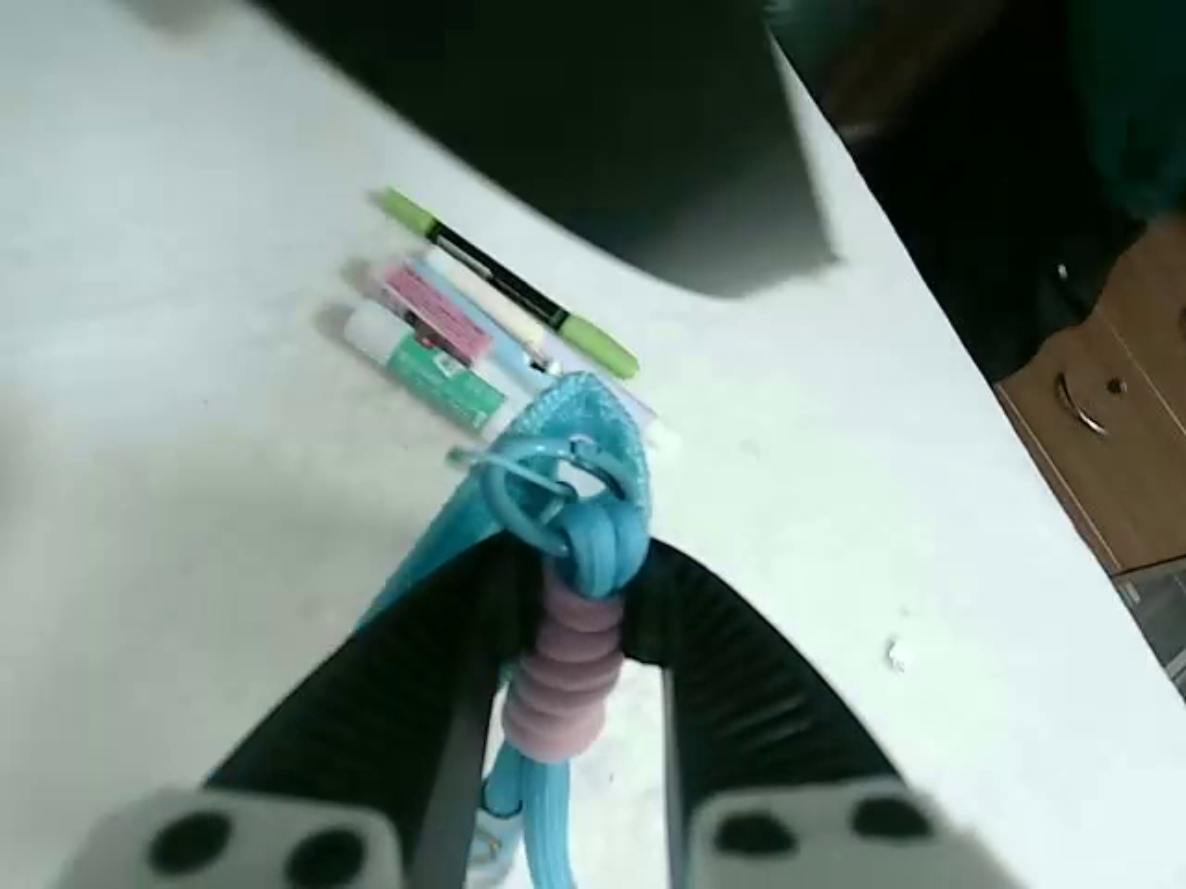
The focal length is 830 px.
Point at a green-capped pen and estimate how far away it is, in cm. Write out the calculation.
Pixel: (579, 332)
Endpoints: (383, 193), (634, 371)
Size in pixels = √((634 − 383)² + (371 − 193)²) = 308 px
Real size ≈ 11.4 cm
Distance = focal length × real size / size in pixels = 830 × 11.4 / 308 = 30.7 cm
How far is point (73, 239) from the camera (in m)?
0.269
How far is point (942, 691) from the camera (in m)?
0.342
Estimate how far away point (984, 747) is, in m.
0.343
